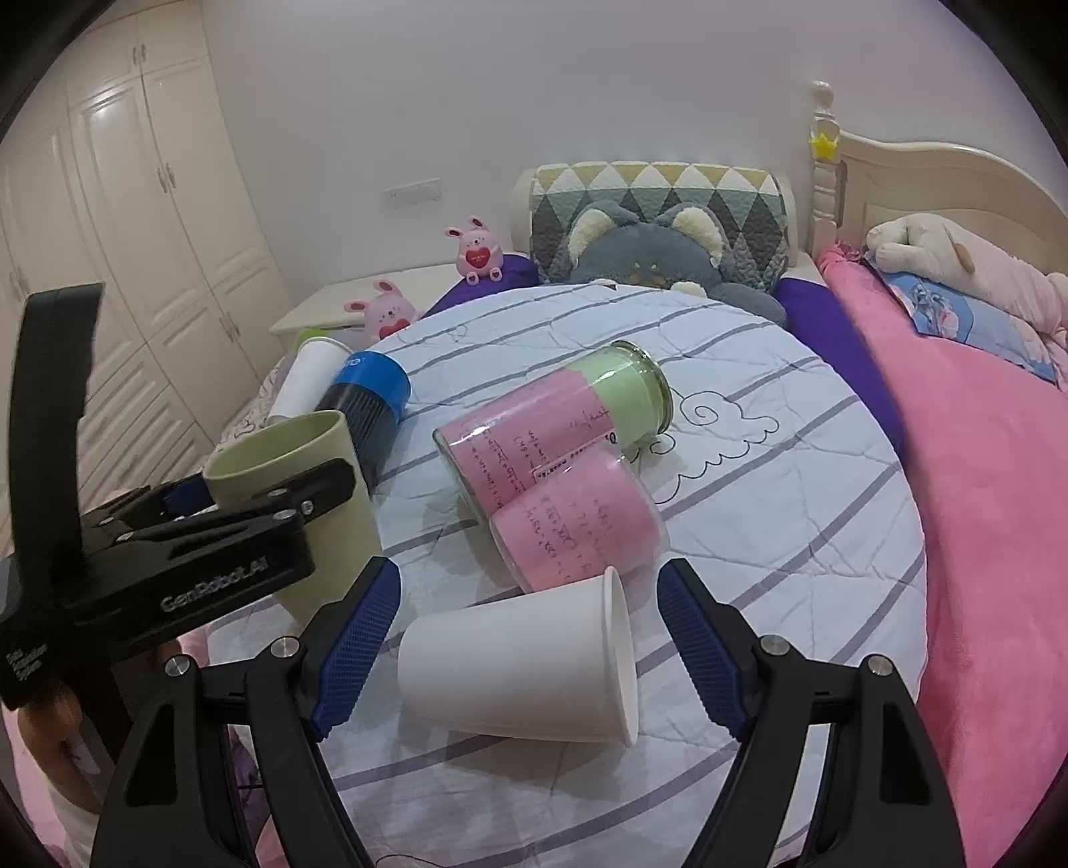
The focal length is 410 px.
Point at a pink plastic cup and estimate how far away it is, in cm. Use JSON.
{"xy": [591, 517], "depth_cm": 17.2}
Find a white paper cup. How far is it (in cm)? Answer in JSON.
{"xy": [543, 664], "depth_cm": 12.1}
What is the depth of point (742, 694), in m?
0.061
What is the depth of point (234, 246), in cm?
137.5
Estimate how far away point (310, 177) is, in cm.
121.9
